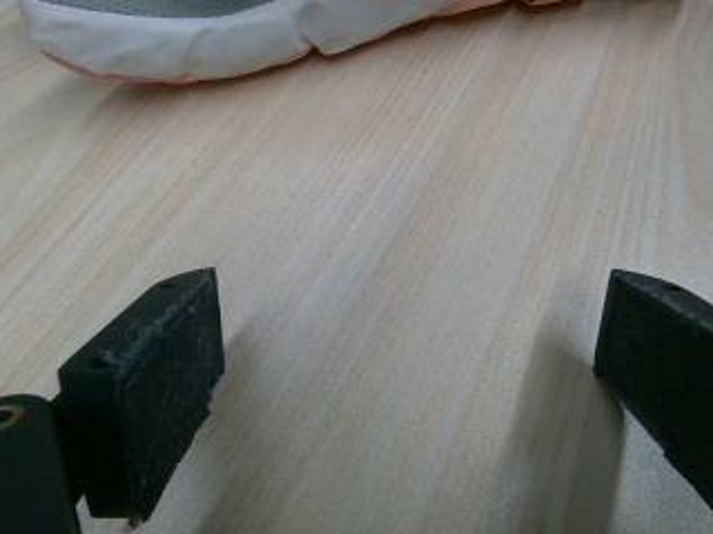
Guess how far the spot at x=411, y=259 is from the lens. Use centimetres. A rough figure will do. 12 cm
